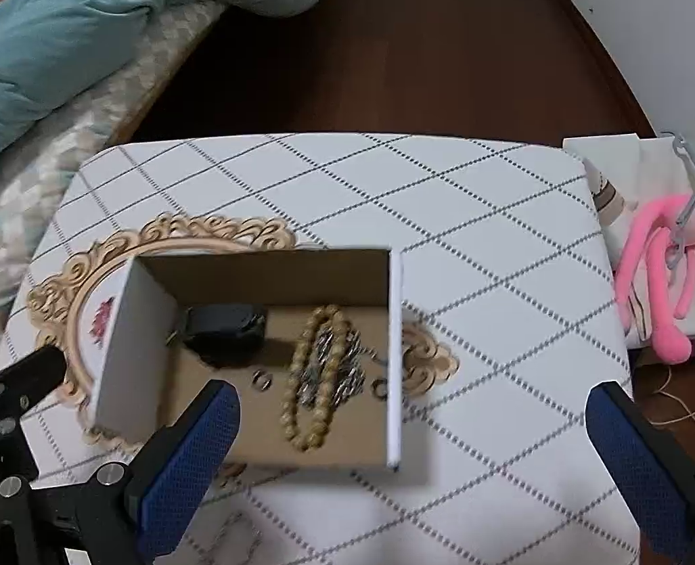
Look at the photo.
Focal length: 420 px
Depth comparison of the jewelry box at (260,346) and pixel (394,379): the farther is the jewelry box at (260,346).
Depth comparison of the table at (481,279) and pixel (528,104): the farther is pixel (528,104).
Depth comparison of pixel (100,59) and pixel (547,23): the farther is pixel (547,23).
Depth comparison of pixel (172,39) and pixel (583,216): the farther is pixel (172,39).
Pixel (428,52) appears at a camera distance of 48.0 inches.
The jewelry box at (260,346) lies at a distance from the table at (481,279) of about 6.5 inches.
